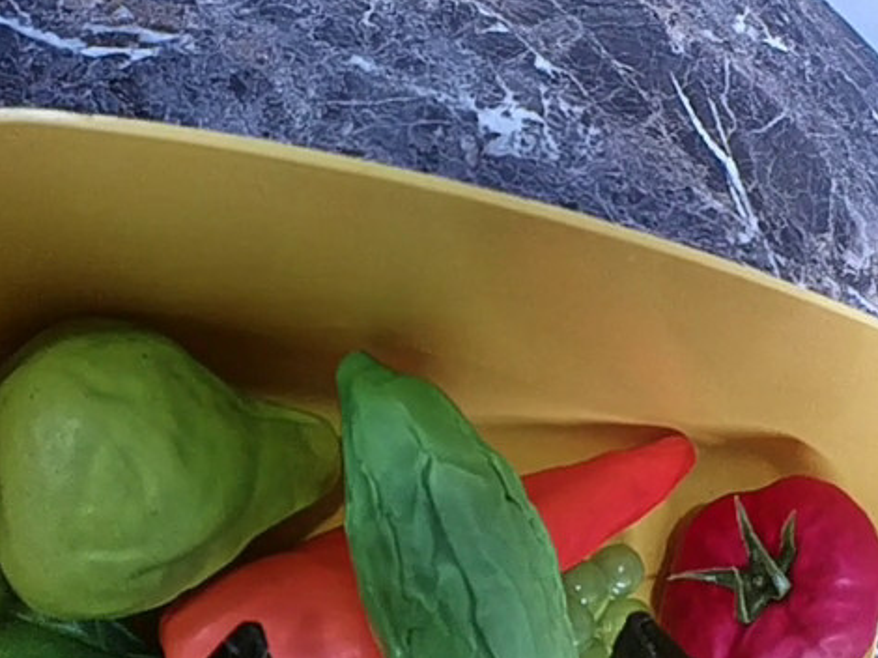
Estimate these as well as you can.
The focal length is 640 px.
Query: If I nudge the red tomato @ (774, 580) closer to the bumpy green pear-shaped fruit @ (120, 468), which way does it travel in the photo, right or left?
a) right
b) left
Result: b
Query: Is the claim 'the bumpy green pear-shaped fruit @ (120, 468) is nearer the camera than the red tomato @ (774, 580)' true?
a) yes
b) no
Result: a
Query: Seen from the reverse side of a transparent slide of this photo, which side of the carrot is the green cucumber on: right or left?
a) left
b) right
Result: b
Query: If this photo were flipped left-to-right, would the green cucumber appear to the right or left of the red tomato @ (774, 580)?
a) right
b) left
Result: a
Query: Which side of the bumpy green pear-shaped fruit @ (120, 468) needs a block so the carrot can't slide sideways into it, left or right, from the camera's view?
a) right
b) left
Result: a
